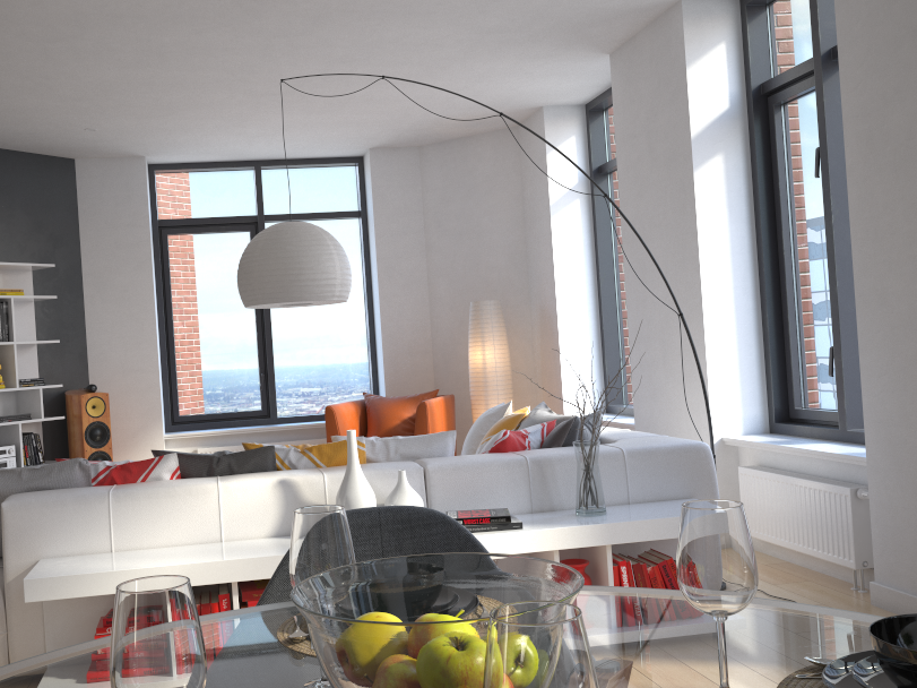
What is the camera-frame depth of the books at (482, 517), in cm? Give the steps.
Edge pixels: (448, 515), (509, 511)
Physical span parallel to the image plane ~ 23.1 cm
Span in pixels = sqrt((509 - 448)**2 + (515 - 511)**2) = 61 px
Focal length ~ 1000 px
Depth = focal length * physical span / span in pixels = 1000 * 23.1 / 61 = 378.7 cm
